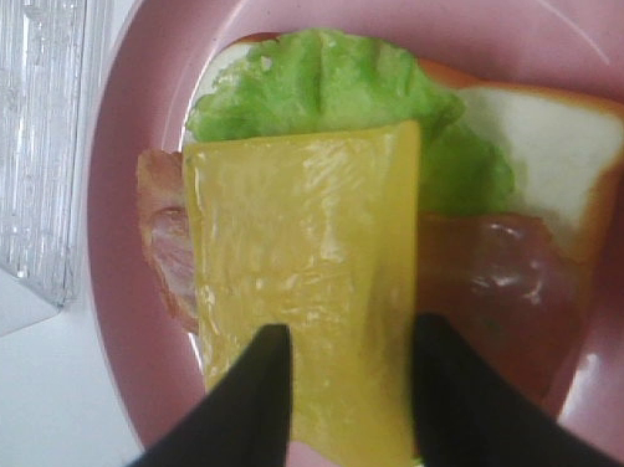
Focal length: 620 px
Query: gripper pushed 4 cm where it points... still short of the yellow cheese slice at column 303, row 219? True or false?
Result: False.
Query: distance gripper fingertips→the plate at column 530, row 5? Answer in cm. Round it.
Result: 9 cm.
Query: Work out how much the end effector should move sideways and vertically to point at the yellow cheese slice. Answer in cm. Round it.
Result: Left: 1 cm, then up: 2 cm.
